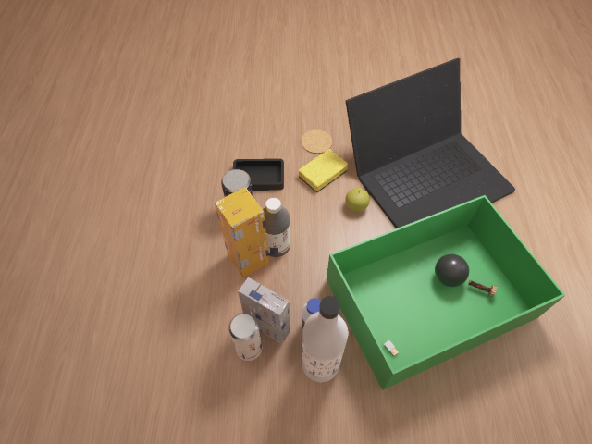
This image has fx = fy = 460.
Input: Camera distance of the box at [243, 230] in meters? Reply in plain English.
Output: The box at [243, 230] appears at a camera distance of 0.883 m.
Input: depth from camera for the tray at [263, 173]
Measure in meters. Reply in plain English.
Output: The tray at [263, 173] is at a depth of 1.191 m.
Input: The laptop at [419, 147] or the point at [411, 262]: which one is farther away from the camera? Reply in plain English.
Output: Checking the laptop at [419, 147] against the point at [411, 262], the farther from the camera turns out to be the laptop at [419, 147].
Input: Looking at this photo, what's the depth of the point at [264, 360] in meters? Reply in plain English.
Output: By my estimate, the point at [264, 360] is 0.930 m from the camera.
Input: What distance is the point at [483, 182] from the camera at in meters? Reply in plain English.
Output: By my estimate, the point at [483, 182] is 1.163 m from the camera.
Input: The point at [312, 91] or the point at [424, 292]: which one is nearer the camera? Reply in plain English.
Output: Of the point at [312, 91] and the point at [424, 292], the lower depth value goes to the point at [424, 292].
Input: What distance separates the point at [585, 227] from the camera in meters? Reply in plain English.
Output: The distance between the lens and the point at [585, 227] is 1.105 m.
